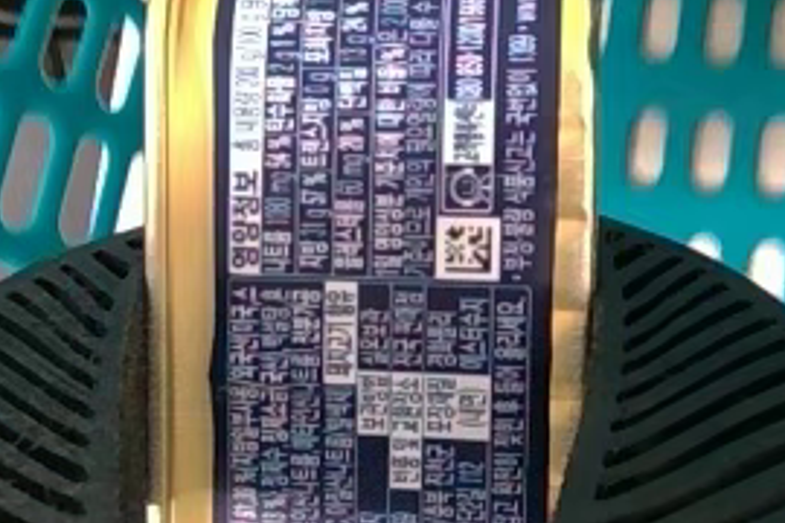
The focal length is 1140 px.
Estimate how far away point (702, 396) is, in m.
0.103
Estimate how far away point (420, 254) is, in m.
0.118
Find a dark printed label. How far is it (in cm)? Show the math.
Position in the image: (391, 82)
Edges: (222, 318), (548, 328)
Size in pixels = sqrt((548 - 222)^2 + (328 - 318)^2) = 326 px
True size ≈ 3.4 cm
Depth = focal length * true size / size in pixels = 1140 * 3.4 / 326 = 11.9 cm
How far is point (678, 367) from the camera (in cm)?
10.7
